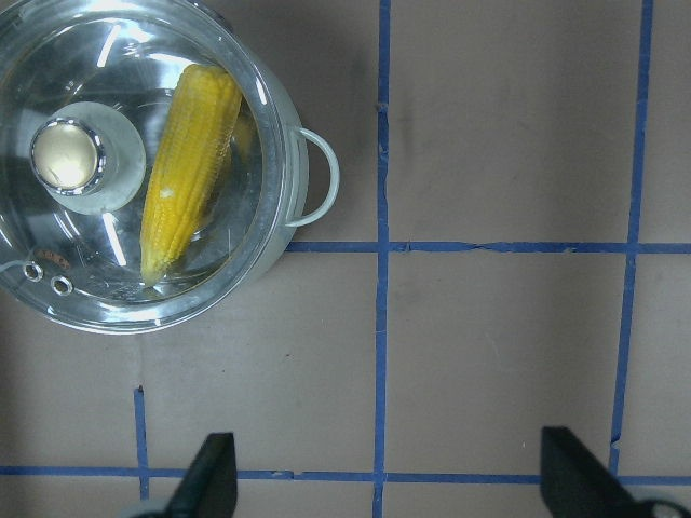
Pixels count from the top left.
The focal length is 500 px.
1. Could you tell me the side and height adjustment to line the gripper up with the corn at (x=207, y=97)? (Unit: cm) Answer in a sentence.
Move 11.7 centimeters left and 15.4 centimeters up.
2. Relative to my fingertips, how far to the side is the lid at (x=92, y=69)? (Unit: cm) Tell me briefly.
About 21.7 centimeters left.
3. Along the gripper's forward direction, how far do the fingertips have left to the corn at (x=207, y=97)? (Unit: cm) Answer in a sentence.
It's 23.4 centimeters.
